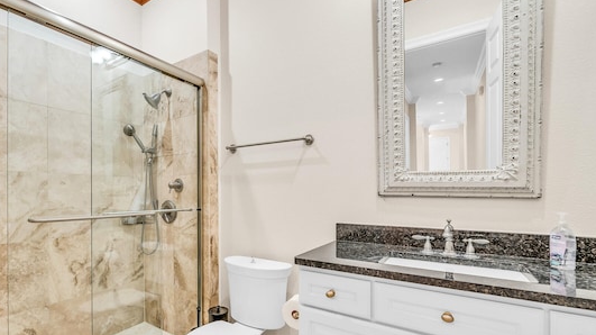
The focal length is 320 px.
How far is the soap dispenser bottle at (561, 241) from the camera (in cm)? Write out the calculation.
Endpoints: (562, 213), (562, 270)
Actual size ≈ 19.4 cm
Apparent size = 270 - 213 = 57 px
Distance from the camera = focal length × actual size / apparent size = 320 × 19.4 / 57 = 108.9 cm
